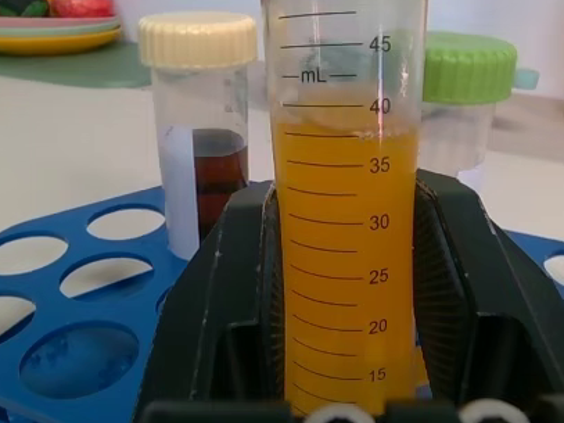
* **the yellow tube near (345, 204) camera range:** 9 centimeters
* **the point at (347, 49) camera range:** 8 centimeters
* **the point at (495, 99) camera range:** 15 centimeters
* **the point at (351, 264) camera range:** 9 centimeters
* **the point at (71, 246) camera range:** 19 centimeters
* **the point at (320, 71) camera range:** 8 centimeters
